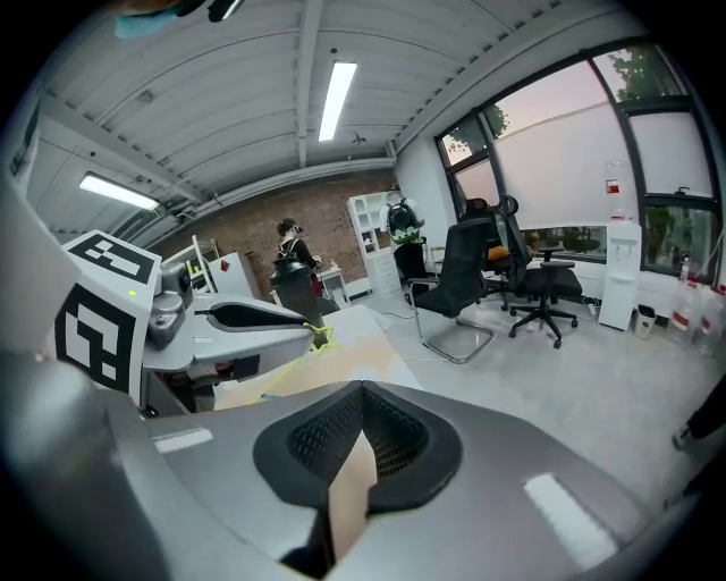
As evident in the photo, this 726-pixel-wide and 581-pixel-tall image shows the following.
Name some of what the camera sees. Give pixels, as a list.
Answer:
- star [321,336]

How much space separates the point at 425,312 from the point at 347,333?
6.160 feet

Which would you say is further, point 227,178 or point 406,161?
point 406,161

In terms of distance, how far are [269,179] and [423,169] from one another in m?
2.662

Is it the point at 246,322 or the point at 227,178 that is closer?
the point at 246,322

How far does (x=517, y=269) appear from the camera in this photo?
1.120 m

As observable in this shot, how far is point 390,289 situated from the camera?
3084 millimetres

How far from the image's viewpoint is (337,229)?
3228 millimetres

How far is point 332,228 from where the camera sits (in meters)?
3.198

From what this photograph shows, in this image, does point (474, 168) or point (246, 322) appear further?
point (474, 168)

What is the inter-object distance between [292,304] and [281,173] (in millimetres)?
3753

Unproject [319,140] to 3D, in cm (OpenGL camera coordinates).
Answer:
(-55.6, 206.7, -176.8)

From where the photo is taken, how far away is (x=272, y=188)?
258.3 centimetres

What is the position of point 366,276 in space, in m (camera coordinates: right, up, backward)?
(0.109, 0.447, -3.595)

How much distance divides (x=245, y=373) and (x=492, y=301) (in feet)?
7.875

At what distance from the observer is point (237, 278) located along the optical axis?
237.0 centimetres

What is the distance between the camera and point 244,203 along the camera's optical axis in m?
2.639

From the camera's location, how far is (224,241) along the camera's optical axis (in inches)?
105.15
